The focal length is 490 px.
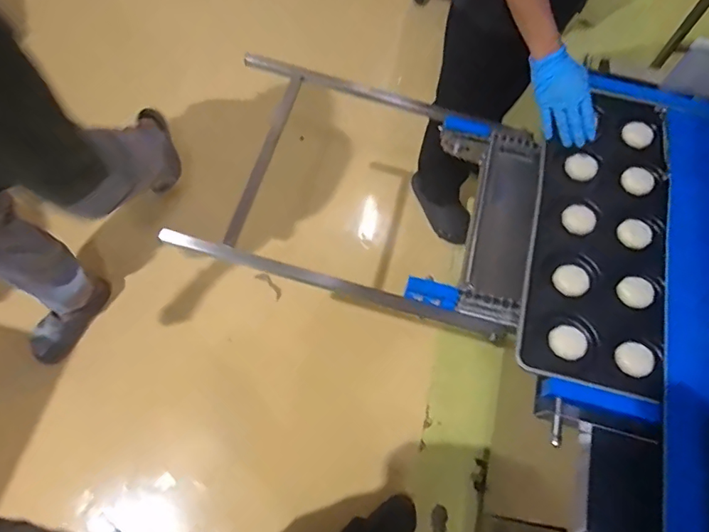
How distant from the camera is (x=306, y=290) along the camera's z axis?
1539 mm

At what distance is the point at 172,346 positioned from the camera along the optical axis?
59.92 inches

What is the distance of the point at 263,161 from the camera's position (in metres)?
0.904

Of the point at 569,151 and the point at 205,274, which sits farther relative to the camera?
the point at 205,274

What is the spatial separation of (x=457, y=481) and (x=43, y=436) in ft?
3.859

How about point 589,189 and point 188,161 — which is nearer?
point 589,189

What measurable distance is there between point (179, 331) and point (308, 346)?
40.4 centimetres

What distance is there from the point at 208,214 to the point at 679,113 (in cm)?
149.7

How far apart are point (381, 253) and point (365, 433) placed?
1.908 feet

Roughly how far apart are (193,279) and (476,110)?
3.193ft

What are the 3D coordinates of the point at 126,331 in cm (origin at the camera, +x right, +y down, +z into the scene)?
(-70.0, 20.2, 150.9)

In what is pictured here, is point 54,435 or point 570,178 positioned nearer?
point 570,178

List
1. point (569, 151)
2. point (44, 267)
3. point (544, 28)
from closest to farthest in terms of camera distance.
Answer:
point (544, 28) < point (569, 151) < point (44, 267)

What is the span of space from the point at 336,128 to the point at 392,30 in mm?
602

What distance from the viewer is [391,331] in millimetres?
1503

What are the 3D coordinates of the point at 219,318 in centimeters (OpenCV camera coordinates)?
(-42.3, 16.6, 153.6)

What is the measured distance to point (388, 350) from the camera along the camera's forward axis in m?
1.487

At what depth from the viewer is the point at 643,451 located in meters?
0.691

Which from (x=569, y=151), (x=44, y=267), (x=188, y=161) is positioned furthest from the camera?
(x=188, y=161)

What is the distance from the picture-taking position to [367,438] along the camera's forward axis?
1393 millimetres

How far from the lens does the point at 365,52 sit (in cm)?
201.0

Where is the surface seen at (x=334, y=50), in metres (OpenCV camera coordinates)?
(-0.080, -0.878, 1.981)

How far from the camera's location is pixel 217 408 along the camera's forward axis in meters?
1.492
